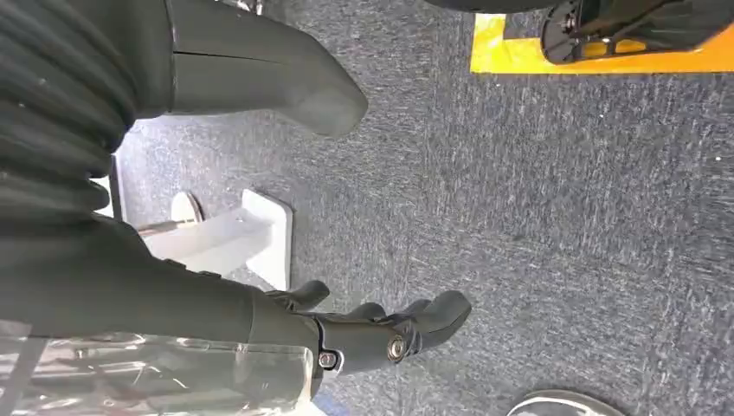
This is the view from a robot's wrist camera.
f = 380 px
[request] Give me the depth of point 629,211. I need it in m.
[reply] 0.607 meters.
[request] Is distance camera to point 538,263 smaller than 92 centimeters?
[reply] Yes.
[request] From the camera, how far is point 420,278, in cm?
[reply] 91.5 centimeters.
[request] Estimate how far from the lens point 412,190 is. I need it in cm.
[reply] 88.5 centimeters.
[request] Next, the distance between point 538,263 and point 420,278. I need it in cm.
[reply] 28.8 centimeters.
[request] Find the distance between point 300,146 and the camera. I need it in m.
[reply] 1.125 meters.
